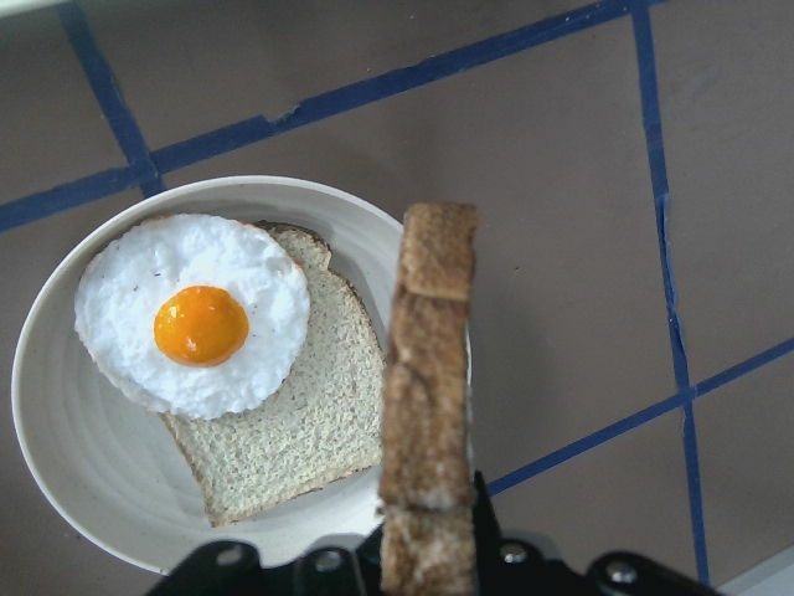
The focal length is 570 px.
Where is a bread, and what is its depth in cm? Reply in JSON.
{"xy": [426, 489], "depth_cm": 11.0}
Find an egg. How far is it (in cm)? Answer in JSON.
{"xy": [191, 304], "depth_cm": 23.0}
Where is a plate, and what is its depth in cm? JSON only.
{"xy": [103, 458], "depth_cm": 26.3}
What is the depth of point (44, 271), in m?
0.24
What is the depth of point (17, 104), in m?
0.22
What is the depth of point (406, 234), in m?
0.13
